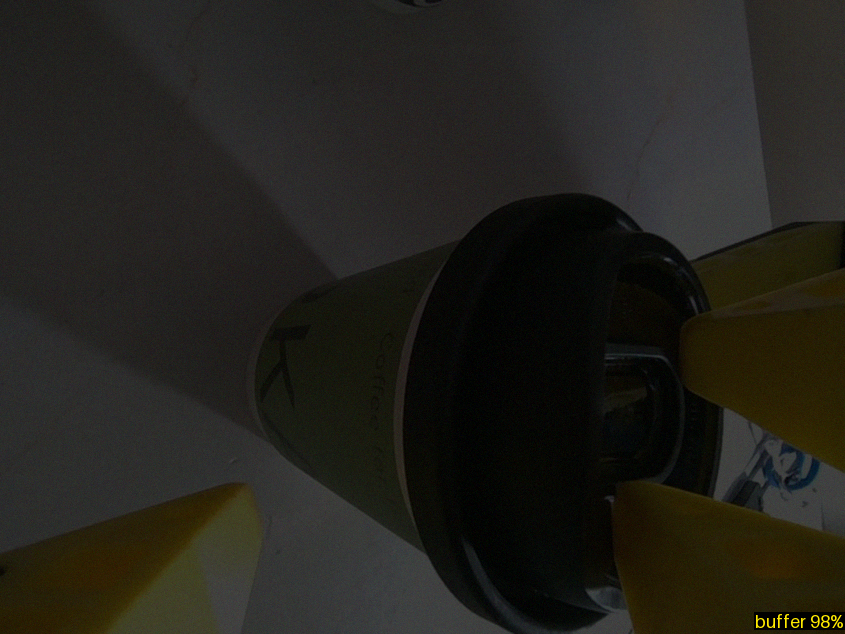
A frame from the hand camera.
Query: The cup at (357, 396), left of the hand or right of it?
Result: Left
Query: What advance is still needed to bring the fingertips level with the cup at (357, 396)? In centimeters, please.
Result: 1.8 centimeters
